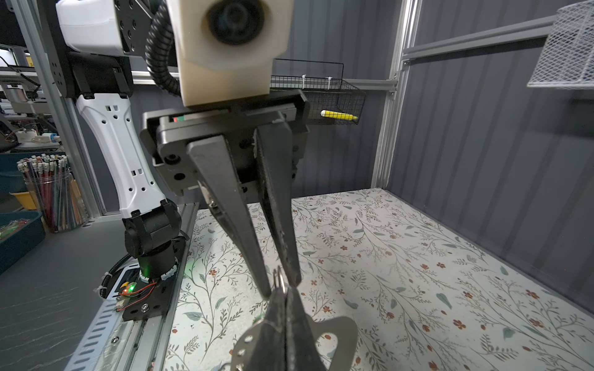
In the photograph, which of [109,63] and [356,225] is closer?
[109,63]

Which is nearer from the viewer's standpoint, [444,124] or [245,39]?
[245,39]

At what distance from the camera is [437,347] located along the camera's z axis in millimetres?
319

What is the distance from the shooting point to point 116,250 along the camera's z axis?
0.51m

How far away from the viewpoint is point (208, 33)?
0.07 meters

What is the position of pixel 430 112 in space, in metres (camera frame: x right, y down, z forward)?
(0.466, -0.205, 0.671)

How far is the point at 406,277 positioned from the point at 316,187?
460 millimetres

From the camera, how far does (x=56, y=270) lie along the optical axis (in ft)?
1.46

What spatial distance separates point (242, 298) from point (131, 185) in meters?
0.28

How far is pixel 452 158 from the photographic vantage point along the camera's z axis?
61.6cm

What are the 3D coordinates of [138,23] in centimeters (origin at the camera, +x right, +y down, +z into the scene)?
(-13.6, -13.5, 19.1)

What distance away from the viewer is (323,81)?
0.69m

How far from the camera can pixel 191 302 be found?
1.263 ft

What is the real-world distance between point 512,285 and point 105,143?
2.644 feet

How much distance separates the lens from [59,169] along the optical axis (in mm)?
541

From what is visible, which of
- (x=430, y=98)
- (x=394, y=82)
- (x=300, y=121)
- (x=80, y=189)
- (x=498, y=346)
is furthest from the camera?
(x=394, y=82)

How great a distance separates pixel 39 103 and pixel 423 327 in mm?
1123

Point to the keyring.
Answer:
[340, 327]
